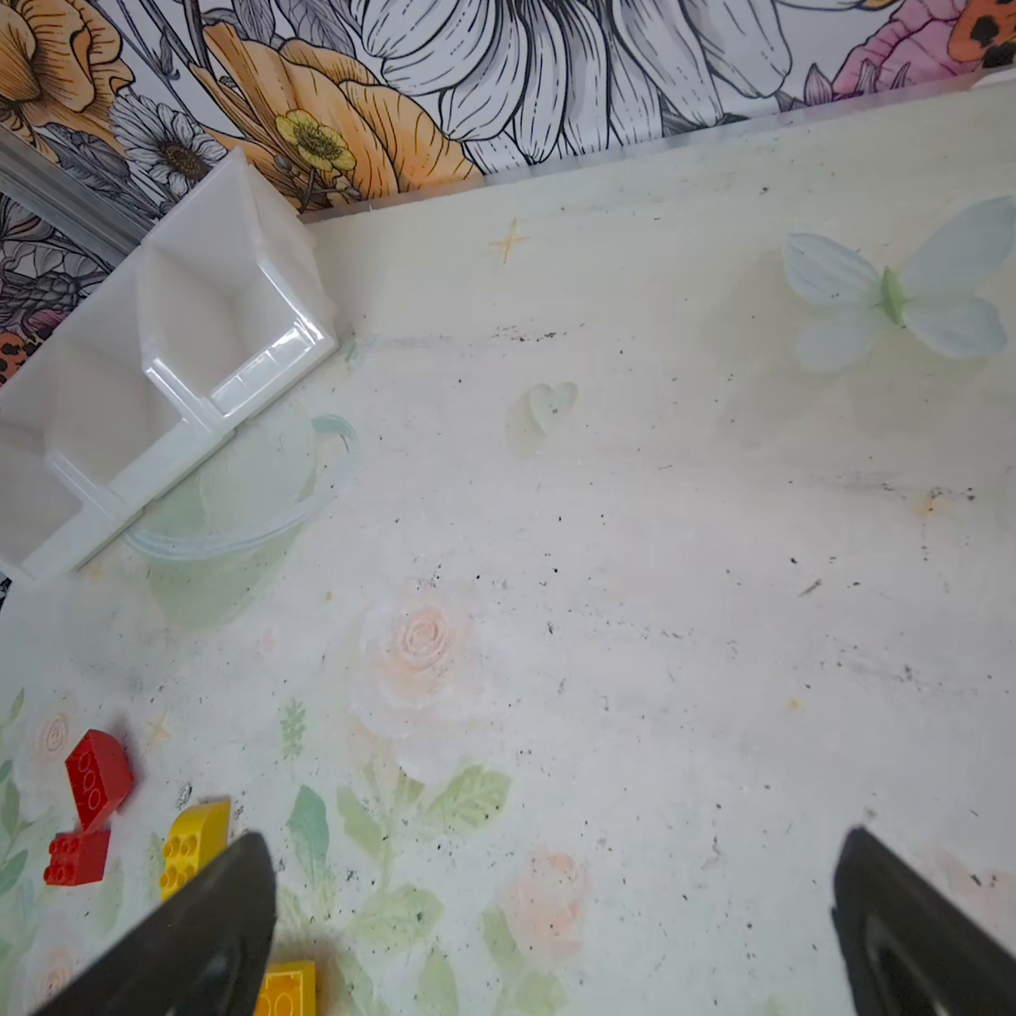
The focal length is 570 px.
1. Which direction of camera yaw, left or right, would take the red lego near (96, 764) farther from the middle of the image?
Right
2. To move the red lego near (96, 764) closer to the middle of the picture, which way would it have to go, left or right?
Right
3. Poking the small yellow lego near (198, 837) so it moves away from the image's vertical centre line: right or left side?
Right
